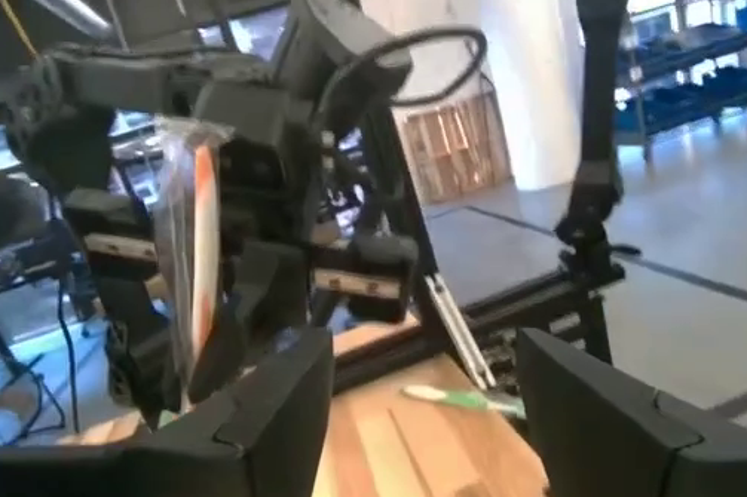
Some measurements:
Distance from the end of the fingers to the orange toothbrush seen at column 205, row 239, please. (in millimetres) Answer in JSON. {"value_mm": 136}
